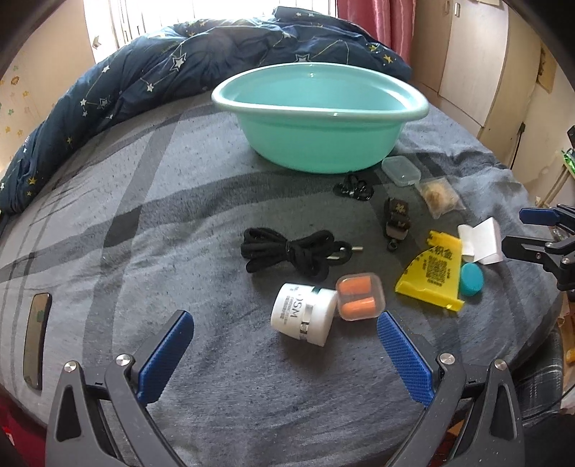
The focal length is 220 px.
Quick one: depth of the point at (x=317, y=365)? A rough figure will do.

Around 0.13 metres.

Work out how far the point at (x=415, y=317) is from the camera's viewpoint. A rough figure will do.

Around 0.14 metres.

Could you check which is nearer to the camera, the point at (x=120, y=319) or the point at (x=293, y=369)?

The point at (x=293, y=369).

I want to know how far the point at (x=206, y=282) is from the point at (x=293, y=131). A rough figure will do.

Around 0.15 metres.

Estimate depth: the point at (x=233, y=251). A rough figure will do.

Around 0.19 metres.

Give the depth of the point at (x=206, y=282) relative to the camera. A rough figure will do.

Around 0.17 metres.

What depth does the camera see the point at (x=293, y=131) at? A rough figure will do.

Around 0.18 metres.

